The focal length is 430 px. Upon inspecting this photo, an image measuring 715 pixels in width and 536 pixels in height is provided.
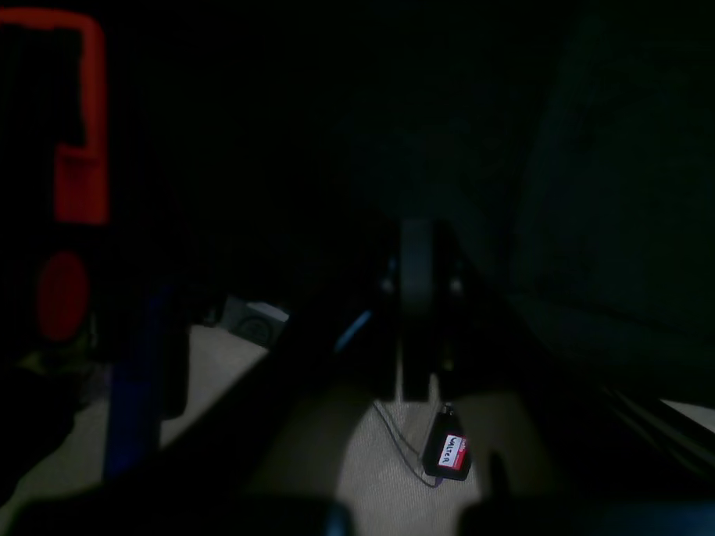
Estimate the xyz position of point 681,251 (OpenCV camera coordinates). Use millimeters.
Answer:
(122, -6, 146)

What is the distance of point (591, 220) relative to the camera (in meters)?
0.142

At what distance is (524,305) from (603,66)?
8.6 centimetres

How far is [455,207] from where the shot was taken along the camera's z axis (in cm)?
13.8

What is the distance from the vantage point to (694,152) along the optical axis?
0.140 metres

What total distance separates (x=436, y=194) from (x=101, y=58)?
0.098 meters

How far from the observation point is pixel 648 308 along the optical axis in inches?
5.85

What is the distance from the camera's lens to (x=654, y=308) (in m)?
0.149

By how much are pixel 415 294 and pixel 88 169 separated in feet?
0.301

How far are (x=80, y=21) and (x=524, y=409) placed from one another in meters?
0.134

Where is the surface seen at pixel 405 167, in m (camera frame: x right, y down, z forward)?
(0.016, -0.032, 0.135)

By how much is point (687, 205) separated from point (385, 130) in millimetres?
115

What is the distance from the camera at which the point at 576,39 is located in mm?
132

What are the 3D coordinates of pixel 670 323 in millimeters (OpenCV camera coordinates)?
(121, 21, 150)

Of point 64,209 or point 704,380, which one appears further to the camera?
point 704,380

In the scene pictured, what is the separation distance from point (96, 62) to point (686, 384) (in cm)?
22.6

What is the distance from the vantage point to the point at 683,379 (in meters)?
0.156

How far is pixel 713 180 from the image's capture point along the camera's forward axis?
0.142 metres

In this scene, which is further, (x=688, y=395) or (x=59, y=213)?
(x=688, y=395)

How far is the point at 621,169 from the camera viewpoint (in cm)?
14.0
